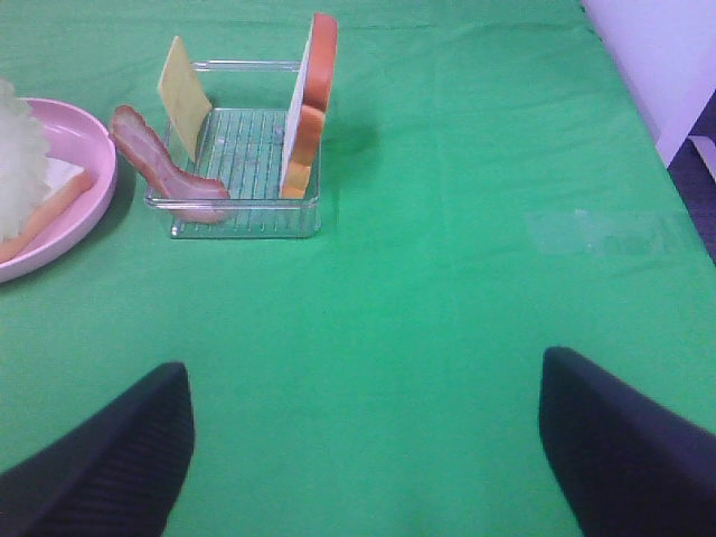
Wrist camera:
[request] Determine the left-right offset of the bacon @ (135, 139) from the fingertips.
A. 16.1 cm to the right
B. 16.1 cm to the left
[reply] B. 16.1 cm to the left
